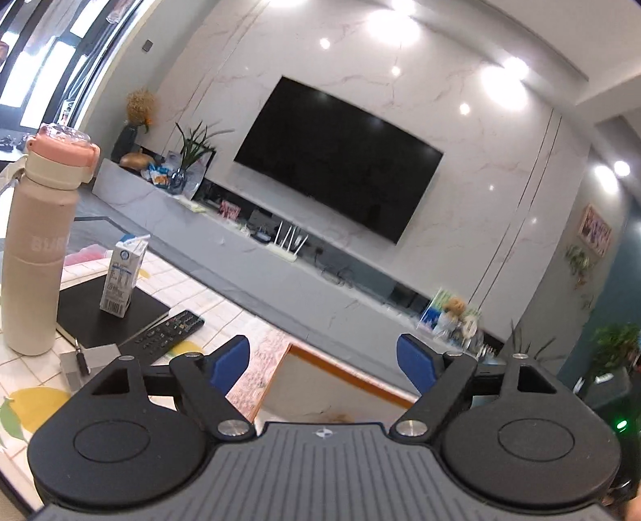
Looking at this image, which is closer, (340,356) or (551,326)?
(340,356)

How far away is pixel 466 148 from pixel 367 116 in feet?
2.346

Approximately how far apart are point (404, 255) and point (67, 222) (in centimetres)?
189.7

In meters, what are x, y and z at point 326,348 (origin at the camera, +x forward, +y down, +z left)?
(1.657, 0.494, -0.033)

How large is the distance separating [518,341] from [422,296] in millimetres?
912

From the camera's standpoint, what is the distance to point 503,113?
1732 mm

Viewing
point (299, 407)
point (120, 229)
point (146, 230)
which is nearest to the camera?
point (299, 407)

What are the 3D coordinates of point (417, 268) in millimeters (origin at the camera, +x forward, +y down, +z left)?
(1941, 53, -642)

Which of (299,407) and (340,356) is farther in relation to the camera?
(340,356)

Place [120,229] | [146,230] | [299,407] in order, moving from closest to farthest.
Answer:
[299,407] → [120,229] → [146,230]

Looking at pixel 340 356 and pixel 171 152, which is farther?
pixel 171 152

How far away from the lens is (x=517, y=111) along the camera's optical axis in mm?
1714

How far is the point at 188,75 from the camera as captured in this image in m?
1.912

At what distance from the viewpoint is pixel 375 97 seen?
181.9 cm

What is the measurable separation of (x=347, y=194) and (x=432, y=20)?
1578 millimetres

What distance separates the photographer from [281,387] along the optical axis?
14.45 inches

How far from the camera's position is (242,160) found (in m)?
1.874

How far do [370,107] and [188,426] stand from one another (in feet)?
6.898

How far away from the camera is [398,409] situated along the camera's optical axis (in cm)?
35.5

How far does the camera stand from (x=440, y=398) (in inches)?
2.73

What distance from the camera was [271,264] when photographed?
1.786 m

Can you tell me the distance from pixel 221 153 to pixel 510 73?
90.45 inches

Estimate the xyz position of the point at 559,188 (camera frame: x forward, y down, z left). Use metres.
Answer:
(1.742, -0.570, -1.838)
